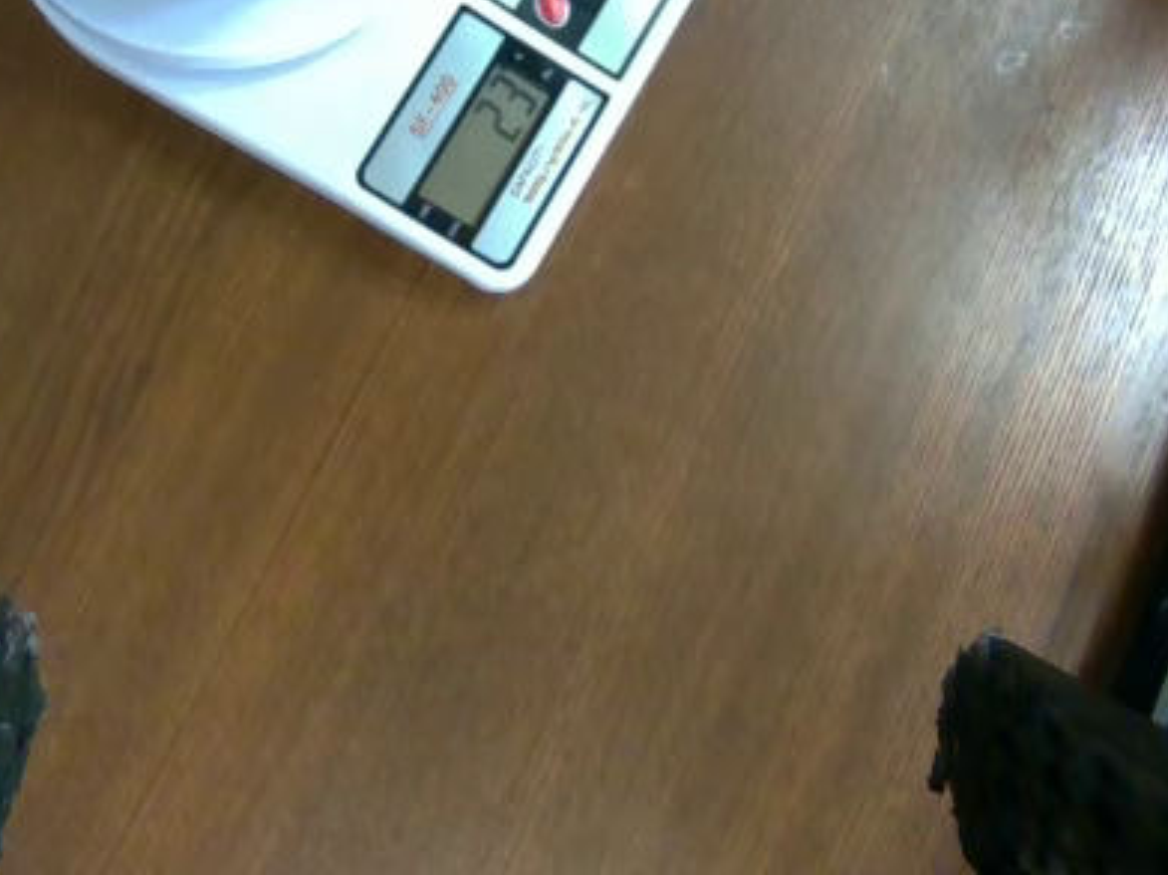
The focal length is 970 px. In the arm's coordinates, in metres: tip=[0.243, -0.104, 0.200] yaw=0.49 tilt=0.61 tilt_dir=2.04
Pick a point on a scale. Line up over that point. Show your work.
Scale: pixel (422, 64)
Spot straight below the gripper: (492, 553)
Gap right in the picture ≈ -0.023 m
Gap up in the picture ≈ 0.150 m
Picture right, in the arm's axes = (cos(yaw), sin(yaw)) = (cos(0.49), sin(0.49)) = (0.882, 0.471)
Picture up, in the arm's axes = (-sin(yaw), cos(yaw)) = (-0.471, 0.882)
Move = gap right × picture right + gap up × picture up = -0.023 × (0.882, 0.471) + 0.150 × (-0.471, 0.882) = (-0.091, 0.121) m
Target = tip + move = (0.243, -0.104) + (-0.091, 0.121) = (0.152, 0.017) m
Distance to move = √((-0.091)² + 0.121²) = 0.151 m
Lined up to begin with (within 0.02 m)? 0.151 ≥ 0.02, so no
